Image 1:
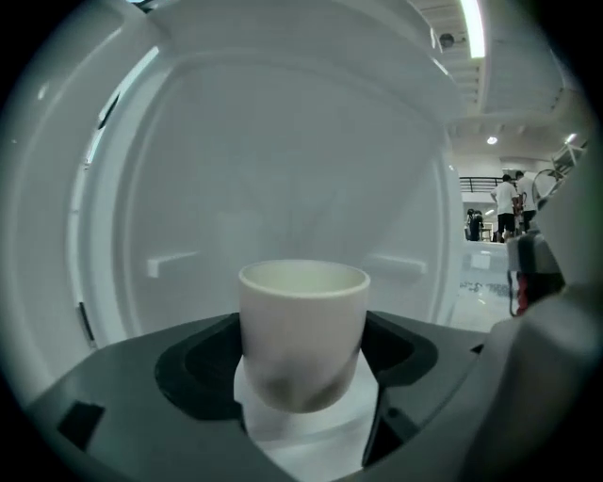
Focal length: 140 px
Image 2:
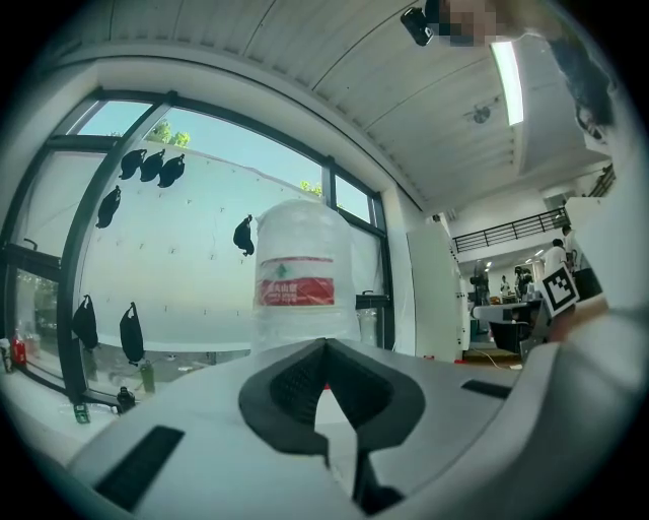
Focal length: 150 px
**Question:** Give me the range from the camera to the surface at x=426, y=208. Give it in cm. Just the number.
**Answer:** 247.5

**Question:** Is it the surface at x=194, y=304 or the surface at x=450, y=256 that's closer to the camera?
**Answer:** surface at x=194, y=304

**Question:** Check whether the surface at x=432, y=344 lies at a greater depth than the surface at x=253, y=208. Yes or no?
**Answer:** Yes

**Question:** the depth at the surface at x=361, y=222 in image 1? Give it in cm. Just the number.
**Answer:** 18.4

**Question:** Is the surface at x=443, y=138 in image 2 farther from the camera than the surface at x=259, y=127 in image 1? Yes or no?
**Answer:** Yes

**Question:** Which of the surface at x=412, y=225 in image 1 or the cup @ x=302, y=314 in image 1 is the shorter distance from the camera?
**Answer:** cup @ x=302, y=314 in image 1

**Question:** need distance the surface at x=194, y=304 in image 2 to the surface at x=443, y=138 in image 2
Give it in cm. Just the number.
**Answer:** 284.4

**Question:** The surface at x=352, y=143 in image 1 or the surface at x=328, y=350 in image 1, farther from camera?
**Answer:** surface at x=352, y=143 in image 1

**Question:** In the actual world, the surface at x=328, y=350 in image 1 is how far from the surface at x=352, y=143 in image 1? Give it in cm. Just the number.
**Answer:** 23.3

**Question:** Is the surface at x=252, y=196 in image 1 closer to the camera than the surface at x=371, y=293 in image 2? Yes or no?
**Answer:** Yes

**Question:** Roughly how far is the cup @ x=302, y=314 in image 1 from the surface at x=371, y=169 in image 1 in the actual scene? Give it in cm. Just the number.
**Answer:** 19.0

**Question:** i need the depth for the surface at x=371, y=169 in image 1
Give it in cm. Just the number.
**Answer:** 16.6

